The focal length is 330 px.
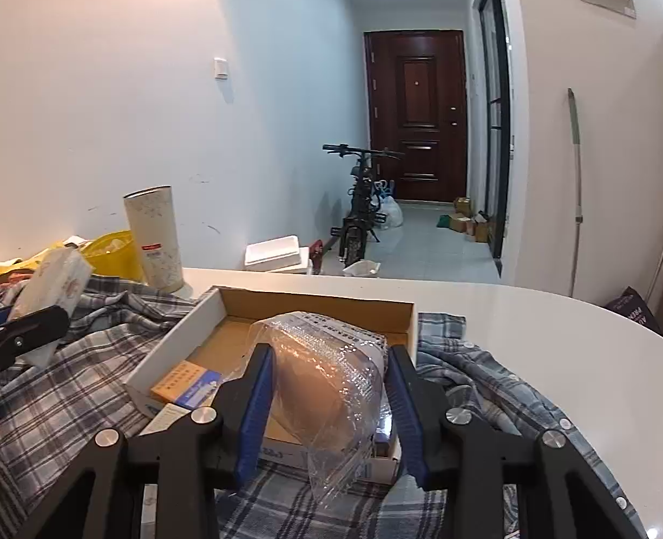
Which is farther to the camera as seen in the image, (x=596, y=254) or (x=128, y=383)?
(x=596, y=254)

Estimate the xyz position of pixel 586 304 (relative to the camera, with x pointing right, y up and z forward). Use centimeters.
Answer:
(39.0, -5.4, 39.6)

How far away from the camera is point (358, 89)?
10.679ft

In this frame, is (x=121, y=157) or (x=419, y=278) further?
(x=419, y=278)

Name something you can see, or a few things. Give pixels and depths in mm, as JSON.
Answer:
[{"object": "shallow cardboard box", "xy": [175, 338], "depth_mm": 318}]

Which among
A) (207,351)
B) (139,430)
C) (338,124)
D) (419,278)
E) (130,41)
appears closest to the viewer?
(139,430)

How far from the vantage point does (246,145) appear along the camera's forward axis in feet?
4.824

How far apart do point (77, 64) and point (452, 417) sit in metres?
1.058

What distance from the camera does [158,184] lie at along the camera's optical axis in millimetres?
987

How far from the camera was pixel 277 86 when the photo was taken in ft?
5.428

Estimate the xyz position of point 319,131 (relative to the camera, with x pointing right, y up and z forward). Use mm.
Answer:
(-86, 1029, 2336)

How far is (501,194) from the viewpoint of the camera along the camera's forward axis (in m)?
2.223

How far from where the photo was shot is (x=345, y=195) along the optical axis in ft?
10.111

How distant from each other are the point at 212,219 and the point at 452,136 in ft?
10.813

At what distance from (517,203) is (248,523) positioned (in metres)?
1.582

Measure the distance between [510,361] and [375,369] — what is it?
0.281 metres

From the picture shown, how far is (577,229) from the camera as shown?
3.703ft

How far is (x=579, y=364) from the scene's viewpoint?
0.289 m
